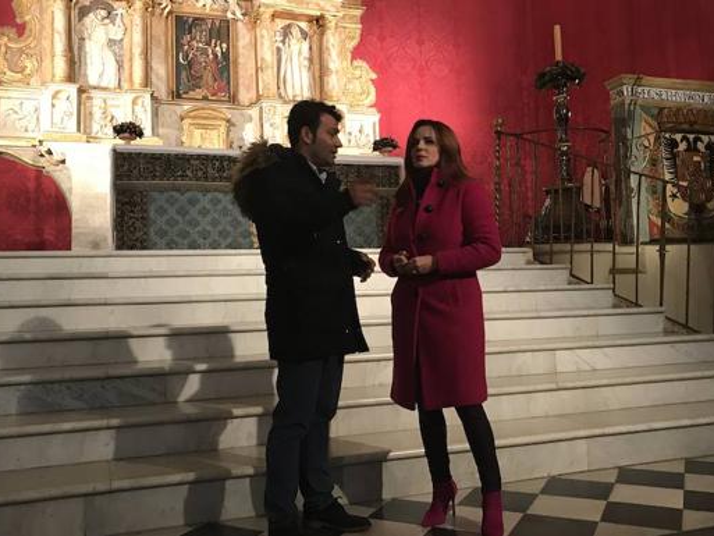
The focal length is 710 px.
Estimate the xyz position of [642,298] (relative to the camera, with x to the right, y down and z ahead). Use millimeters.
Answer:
(2354, 253, 5885)

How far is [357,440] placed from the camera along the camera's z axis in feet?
8.94

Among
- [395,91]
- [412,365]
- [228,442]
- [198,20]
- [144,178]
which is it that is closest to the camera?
[412,365]

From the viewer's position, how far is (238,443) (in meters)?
2.66

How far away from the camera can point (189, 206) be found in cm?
561

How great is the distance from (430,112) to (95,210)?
419 cm

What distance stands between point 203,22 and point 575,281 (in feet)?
14.2

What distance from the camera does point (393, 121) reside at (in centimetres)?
805

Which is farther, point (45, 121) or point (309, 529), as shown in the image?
point (45, 121)

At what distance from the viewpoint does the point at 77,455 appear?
246 centimetres

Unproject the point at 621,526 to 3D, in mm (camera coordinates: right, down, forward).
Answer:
(835, 818, 2252)

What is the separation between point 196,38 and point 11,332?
432cm

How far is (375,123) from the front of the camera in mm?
7156

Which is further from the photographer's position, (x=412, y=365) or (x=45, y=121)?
(x=45, y=121)

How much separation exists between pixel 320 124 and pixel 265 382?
1287 mm

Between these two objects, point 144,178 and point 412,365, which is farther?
point 144,178

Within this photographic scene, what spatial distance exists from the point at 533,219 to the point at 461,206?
131 inches

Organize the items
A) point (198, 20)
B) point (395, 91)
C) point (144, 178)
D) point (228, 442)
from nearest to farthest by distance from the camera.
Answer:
point (228, 442), point (144, 178), point (198, 20), point (395, 91)

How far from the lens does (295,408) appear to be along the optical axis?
203cm

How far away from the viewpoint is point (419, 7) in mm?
8331

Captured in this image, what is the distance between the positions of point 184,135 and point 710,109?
5.43 meters

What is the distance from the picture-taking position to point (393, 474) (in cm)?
257

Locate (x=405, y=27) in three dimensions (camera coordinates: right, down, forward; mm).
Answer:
(565, -2797, 8243)
